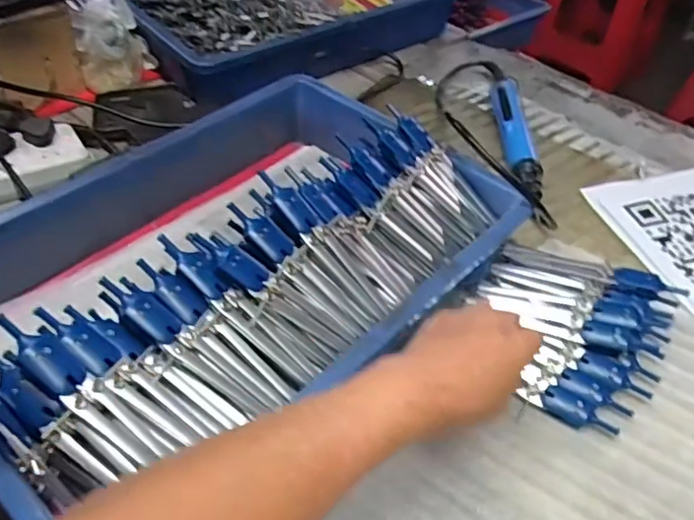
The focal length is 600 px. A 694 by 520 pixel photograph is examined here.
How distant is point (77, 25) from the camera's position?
2.339 ft

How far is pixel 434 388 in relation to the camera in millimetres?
321

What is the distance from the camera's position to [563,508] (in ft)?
1.29

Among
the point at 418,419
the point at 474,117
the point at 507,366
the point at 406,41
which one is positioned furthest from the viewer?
the point at 406,41

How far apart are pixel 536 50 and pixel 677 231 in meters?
1.78

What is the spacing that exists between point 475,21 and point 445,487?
4.035 feet

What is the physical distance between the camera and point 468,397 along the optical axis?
33.0cm

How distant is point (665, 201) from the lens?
2.118ft

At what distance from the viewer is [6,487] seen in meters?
0.32

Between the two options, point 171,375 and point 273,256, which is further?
point 273,256

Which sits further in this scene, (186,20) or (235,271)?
(186,20)

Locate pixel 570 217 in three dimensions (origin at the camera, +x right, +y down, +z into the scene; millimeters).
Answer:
(234, -45, 623)

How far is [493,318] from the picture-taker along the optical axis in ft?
1.21

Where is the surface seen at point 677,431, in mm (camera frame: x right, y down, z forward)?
(246, 128, 443)

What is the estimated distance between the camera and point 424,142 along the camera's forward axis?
1.771ft

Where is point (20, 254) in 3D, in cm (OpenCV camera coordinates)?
(-28.8, -0.5, 52.4)

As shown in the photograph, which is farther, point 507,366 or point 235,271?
point 235,271

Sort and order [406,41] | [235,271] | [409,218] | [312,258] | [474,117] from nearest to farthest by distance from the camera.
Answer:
[235,271] < [312,258] < [409,218] < [474,117] < [406,41]

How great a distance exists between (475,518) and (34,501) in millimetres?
260

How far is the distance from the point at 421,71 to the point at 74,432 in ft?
2.19

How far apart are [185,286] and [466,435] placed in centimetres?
23.0

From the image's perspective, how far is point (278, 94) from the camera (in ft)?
2.04

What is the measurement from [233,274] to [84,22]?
49.9 cm
